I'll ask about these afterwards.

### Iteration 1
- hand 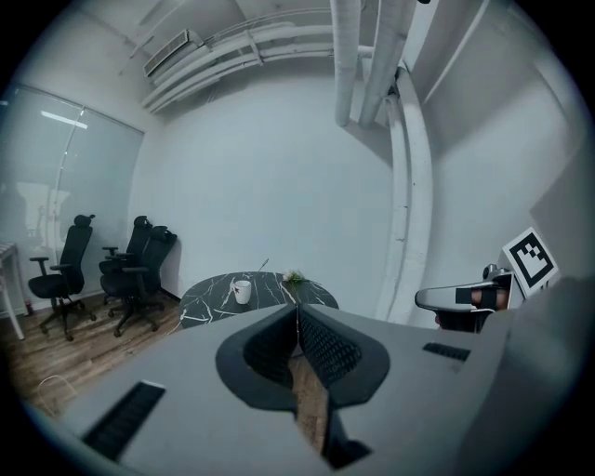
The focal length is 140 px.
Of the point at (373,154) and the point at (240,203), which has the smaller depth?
Depth-wise, of the point at (373,154) and the point at (240,203), the nearer is the point at (373,154).

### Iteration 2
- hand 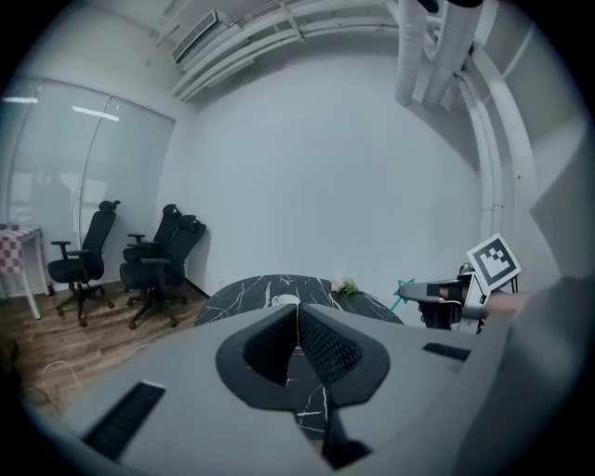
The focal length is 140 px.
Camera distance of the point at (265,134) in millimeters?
The distance between the lens and the point at (265,134) is 1070 mm.
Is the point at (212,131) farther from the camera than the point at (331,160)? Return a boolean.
True
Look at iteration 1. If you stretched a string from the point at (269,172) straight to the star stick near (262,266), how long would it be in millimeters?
From the point at (269,172) to the star stick near (262,266) it is 811 mm.
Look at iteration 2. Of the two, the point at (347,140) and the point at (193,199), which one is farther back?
Measured from the camera, the farther of the point at (347,140) and the point at (193,199) is the point at (193,199).
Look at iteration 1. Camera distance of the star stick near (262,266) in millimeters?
The camera depth at the star stick near (262,266) is 1169 mm.
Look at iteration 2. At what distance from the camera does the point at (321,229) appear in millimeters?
The point at (321,229) is at a depth of 907 mm.
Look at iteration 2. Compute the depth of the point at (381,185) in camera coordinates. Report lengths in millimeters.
The point at (381,185) appears at a camera distance of 751 mm.
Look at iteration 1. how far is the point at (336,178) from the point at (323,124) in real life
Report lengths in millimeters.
The distance of the point at (323,124) from the point at (336,178) is about 549 mm.
